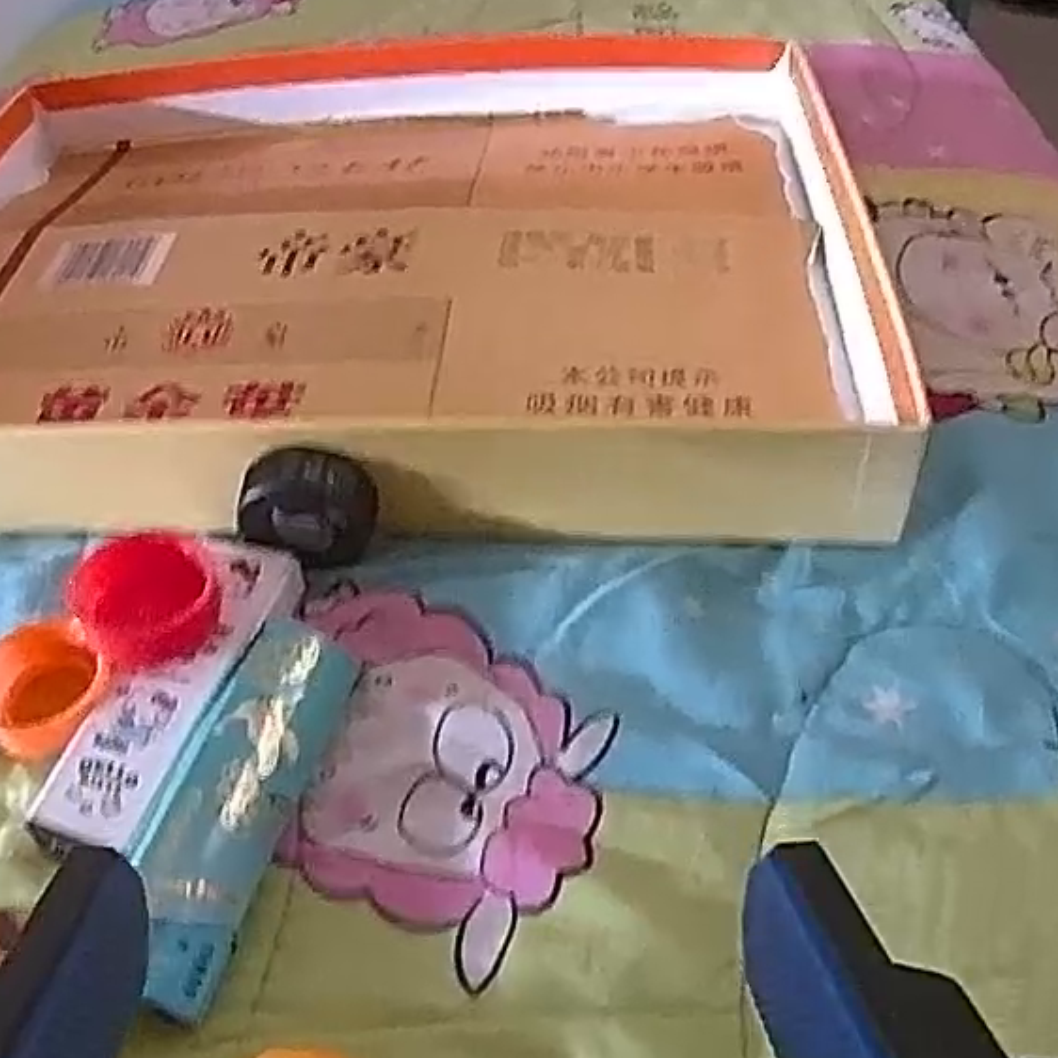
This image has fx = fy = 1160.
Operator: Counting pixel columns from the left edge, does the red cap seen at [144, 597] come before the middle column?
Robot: yes
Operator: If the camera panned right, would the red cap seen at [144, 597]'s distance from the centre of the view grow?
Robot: yes
